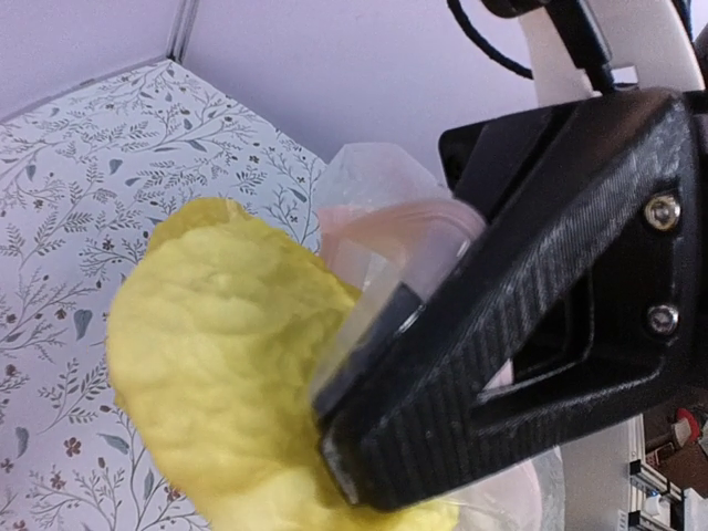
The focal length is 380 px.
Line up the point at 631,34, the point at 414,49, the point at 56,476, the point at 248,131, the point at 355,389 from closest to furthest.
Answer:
the point at 355,389 → the point at 631,34 → the point at 56,476 → the point at 414,49 → the point at 248,131

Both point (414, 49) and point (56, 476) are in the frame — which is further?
point (414, 49)

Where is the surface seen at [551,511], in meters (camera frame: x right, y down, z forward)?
(0.280, 0.349, 0.393)

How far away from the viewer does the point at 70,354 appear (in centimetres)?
27.8

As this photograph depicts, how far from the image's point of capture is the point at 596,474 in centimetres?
47.8

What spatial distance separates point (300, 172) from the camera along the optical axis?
57.9 centimetres

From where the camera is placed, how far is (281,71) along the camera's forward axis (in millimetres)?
613

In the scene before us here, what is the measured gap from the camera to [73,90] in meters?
0.459

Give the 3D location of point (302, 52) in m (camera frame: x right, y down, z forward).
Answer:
(-0.082, -0.357, 0.578)

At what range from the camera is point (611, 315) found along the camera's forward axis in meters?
0.064

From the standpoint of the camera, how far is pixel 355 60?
553 millimetres

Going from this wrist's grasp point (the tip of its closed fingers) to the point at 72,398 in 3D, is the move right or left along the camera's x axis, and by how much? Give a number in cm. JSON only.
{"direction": "left", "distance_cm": 24.7}

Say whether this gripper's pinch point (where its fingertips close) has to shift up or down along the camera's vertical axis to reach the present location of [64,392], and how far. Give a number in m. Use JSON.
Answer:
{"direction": "down", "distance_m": 0.066}

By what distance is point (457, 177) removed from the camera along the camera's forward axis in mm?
103

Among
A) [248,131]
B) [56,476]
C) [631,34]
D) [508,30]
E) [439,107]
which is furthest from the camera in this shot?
[248,131]

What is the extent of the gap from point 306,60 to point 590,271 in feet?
2.082

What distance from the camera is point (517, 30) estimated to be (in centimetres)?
42.8

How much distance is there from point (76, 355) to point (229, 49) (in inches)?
23.77

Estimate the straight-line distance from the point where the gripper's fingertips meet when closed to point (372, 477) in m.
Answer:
0.064

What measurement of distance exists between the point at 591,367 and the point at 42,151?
0.582 m

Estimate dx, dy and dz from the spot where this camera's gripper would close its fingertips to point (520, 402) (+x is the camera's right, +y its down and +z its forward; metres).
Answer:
(0.025, -0.031, -0.044)

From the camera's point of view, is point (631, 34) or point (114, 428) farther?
point (114, 428)

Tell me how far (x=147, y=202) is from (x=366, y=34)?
1.342ft

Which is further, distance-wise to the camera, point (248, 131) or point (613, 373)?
point (248, 131)

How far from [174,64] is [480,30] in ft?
1.824

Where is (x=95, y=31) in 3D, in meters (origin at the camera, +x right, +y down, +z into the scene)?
(-0.419, -0.377, 0.443)

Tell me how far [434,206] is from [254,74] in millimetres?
702
